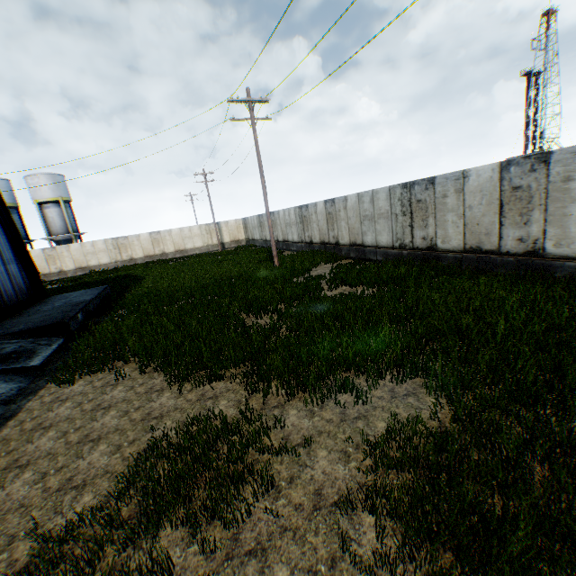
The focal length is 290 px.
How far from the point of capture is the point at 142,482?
3.69 metres

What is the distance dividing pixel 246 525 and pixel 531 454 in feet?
10.9

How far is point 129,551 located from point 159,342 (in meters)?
5.49

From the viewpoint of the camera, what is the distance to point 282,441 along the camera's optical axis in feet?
13.9

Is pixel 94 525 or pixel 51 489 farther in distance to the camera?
pixel 51 489

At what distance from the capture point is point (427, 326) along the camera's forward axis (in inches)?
255

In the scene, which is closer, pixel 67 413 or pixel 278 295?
pixel 67 413

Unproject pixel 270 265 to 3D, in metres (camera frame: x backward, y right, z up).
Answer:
(-18.69, -1.14, 1.49)

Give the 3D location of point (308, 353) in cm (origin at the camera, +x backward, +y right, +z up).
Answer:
(-614, 43, -139)

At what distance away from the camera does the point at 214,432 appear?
4.41m

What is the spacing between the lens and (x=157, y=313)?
11680 millimetres

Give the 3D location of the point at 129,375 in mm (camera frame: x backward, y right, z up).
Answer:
(-6852, -3779, -2088)

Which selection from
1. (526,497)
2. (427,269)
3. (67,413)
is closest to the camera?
(526,497)

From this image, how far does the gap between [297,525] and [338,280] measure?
9753 mm

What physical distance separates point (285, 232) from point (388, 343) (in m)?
21.2

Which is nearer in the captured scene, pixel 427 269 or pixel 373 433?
pixel 373 433

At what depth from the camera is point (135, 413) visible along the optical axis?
5.49 meters

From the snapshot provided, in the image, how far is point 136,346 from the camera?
25.8 ft

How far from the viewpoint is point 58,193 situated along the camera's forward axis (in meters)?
36.5

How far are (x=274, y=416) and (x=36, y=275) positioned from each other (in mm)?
18503

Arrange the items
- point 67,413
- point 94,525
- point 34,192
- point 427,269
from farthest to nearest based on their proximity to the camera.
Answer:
point 34,192 → point 427,269 → point 67,413 → point 94,525

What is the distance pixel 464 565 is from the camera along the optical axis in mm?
2439

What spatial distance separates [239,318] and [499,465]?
23.8 ft
